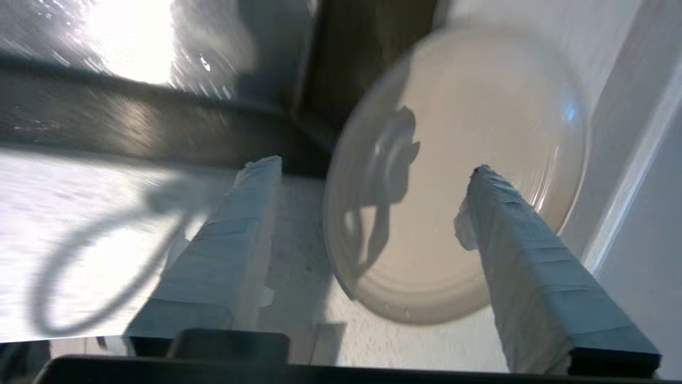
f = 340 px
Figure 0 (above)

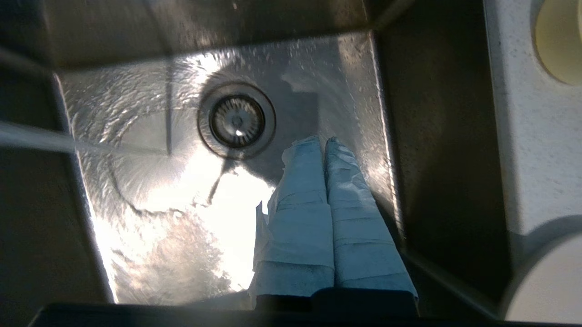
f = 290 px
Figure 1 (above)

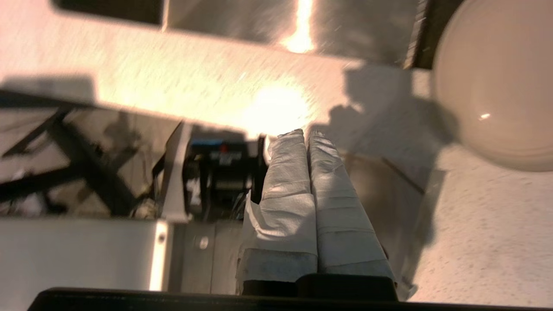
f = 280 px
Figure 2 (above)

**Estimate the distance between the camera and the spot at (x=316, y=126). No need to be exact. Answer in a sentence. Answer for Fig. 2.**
The spot at (x=316, y=126) sits 32 centimeters from the camera.

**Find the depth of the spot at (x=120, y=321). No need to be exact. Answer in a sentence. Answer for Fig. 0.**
The camera sees the spot at (x=120, y=321) at a depth of 20 centimeters.

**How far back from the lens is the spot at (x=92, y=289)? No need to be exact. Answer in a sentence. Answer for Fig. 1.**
The distance from the camera to the spot at (x=92, y=289) is 41 centimeters.

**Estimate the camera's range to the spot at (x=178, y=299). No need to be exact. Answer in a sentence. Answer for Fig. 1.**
The scene depth at the spot at (x=178, y=299) is 45 centimeters.

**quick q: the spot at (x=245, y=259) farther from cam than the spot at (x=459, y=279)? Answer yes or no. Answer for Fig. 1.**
Yes.

